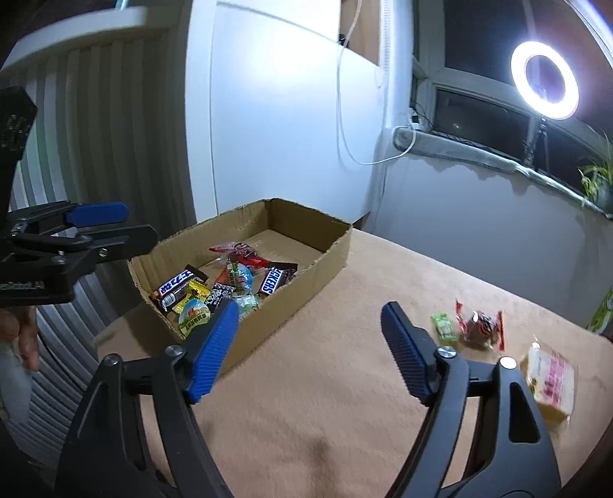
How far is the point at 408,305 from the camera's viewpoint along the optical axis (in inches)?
10.81

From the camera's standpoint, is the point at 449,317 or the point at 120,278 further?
the point at 120,278

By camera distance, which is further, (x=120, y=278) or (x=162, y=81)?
(x=120, y=278)

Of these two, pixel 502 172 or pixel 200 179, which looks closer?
pixel 200 179

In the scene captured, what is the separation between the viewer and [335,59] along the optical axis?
401 millimetres

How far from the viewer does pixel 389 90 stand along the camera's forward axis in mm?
640

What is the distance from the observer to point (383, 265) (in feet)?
1.137

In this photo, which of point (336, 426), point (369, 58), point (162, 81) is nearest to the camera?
point (336, 426)

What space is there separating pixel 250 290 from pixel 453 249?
0.701 meters

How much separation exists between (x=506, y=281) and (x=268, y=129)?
2.766 ft

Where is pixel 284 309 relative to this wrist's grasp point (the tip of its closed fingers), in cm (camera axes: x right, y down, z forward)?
(-2.4, 3.0, 9.8)

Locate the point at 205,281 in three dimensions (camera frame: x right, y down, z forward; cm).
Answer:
(-12.7, 4.9, 27.2)

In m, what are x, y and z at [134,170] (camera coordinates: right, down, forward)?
(-0.286, -0.118, 0.300)

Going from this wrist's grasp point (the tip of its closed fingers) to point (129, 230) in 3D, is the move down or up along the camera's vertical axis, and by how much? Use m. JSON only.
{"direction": "up", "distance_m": 0.043}

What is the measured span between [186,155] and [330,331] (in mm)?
268

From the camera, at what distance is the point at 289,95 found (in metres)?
0.355

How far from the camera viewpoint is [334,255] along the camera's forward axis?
283 mm

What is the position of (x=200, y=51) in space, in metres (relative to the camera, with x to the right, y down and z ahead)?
(-0.131, -0.232, 0.195)

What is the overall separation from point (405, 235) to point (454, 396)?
81.6cm

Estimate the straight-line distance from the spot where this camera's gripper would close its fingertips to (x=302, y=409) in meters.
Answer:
0.109

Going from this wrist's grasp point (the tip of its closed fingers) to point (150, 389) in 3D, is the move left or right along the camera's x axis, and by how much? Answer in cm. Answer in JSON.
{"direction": "left", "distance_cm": 5.5}

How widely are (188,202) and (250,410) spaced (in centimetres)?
26.6

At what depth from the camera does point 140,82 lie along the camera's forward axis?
9.28 inches

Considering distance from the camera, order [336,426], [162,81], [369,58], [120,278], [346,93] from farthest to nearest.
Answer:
[369,58] → [346,93] → [120,278] → [162,81] → [336,426]

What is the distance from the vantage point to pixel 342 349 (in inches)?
8.65

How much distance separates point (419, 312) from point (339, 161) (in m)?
0.421

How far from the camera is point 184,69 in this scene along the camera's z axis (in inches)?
7.70
